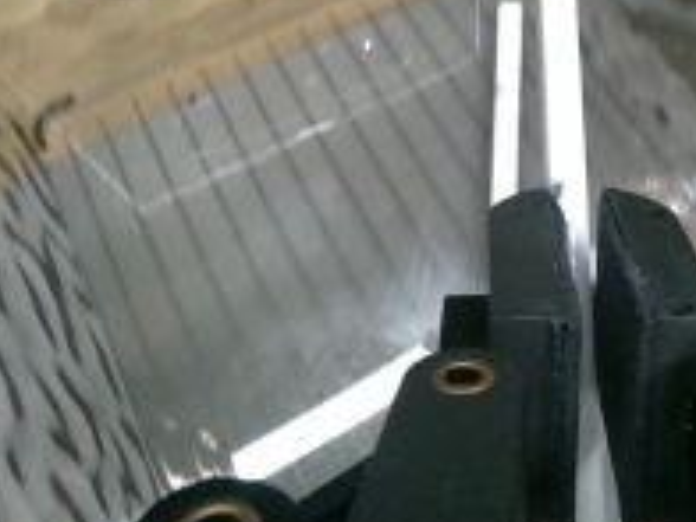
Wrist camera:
The surface at (321, 481) appears at a camera distance of 18.7 cm.
The surface at (225, 339) appears at a camera distance of 20.4 cm.
The surface at (275, 62) appears at a camera distance of 23.2 cm.
The surface at (332, 392) appears at a camera distance of 19.4 cm.
The surface at (76, 232) appears at a camera distance of 22.3 cm.
The surface at (186, 72) appears at a camera distance of 23.5 cm.
The camera sees the surface at (261, 466) at a depth of 19.1 cm.
